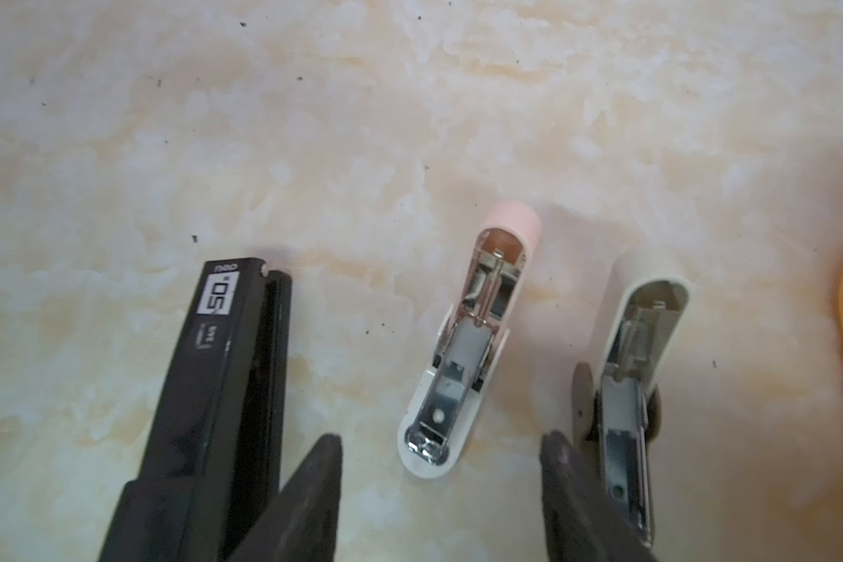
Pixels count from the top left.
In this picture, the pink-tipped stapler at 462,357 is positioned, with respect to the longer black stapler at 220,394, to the right.
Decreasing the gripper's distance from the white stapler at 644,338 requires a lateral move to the right.
